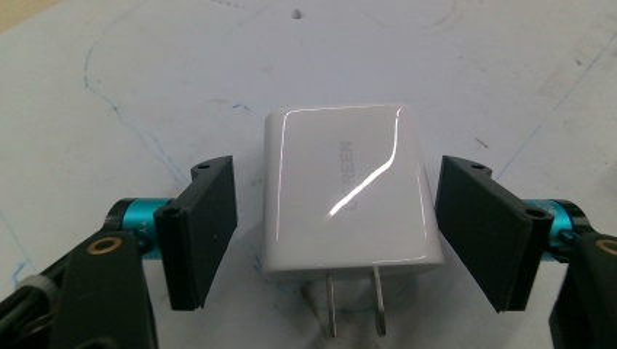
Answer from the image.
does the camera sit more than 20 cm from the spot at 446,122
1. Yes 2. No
2

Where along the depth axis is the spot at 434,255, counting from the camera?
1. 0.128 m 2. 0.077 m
2

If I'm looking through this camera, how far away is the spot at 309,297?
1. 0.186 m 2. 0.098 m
2

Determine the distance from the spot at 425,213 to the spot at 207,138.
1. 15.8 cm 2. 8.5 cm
2

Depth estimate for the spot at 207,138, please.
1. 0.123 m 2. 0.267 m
1

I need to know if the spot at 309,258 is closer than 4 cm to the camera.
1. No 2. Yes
1

